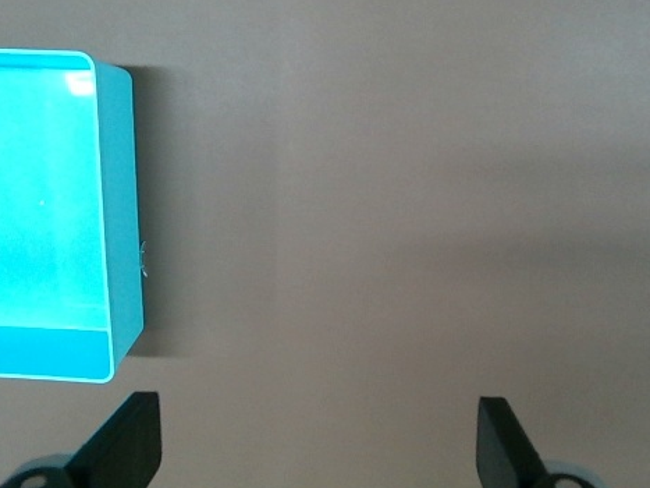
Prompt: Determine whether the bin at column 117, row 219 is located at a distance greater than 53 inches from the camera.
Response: no

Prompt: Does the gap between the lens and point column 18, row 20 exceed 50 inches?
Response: no

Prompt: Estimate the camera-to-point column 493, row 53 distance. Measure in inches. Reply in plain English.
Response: From the lens, point column 493, row 53 is about 21.5 inches away.

